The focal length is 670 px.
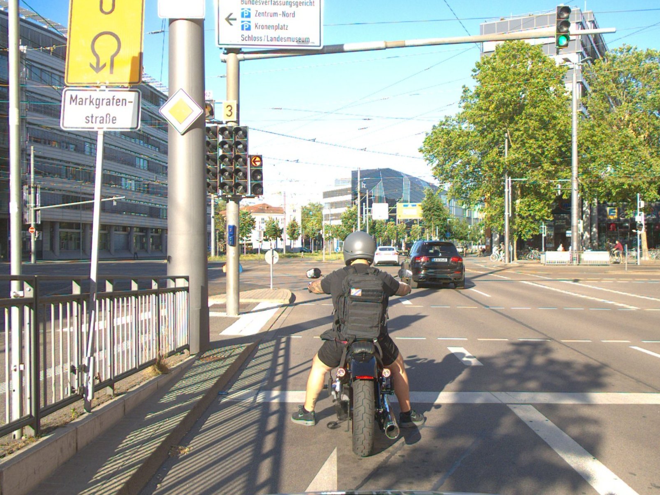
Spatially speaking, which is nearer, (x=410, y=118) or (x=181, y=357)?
(x=181, y=357)

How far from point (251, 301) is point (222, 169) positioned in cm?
424

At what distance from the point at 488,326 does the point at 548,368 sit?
13.7ft

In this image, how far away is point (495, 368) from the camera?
8343 millimetres

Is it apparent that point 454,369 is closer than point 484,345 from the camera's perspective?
Yes

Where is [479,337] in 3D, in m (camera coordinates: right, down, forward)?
(2.52, 1.45, 11.15)

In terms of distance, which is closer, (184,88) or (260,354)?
(184,88)

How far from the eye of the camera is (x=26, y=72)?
4639 mm

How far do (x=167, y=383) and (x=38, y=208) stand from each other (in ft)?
231

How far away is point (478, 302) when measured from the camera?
1817cm

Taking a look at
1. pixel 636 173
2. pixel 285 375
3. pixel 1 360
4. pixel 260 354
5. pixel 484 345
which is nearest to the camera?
pixel 1 360

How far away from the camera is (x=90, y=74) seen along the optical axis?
17.3 ft

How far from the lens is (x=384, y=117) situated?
2304cm

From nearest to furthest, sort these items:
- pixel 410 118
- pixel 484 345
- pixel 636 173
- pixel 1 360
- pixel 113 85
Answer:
pixel 1 360, pixel 113 85, pixel 484 345, pixel 410 118, pixel 636 173

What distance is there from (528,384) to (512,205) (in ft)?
192

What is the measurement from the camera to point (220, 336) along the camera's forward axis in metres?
10.8

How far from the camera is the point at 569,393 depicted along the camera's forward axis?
7.10m

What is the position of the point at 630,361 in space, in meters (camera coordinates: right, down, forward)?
(4.07, 1.48, 8.91)

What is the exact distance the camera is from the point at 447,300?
61.6 ft

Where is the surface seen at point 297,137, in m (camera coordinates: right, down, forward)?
(-1.29, -4.10, 26.26)

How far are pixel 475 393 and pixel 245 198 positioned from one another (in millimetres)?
8290

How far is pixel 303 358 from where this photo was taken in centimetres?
893

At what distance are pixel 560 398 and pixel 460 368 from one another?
178 centimetres
